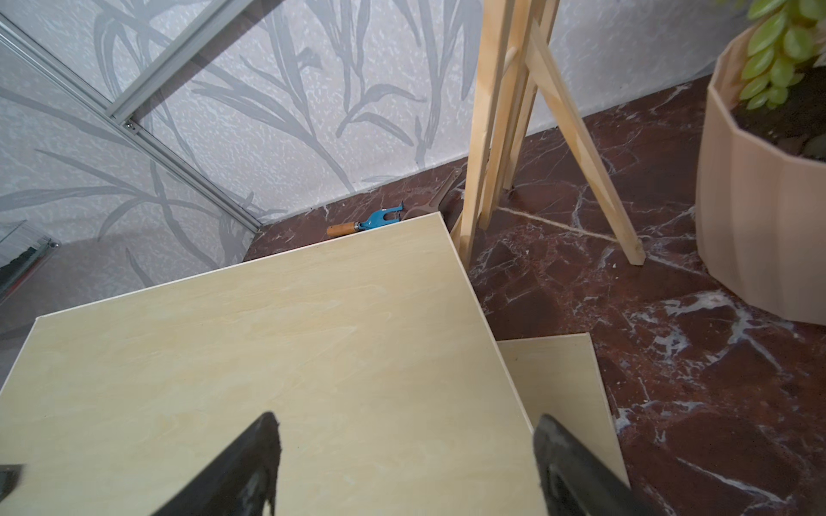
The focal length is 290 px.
If the end effector wanted to touch the bare wooden easel, how should it shift along each of its own axes?
right: 82 mm; up: 110 mm; forward: 188 mm
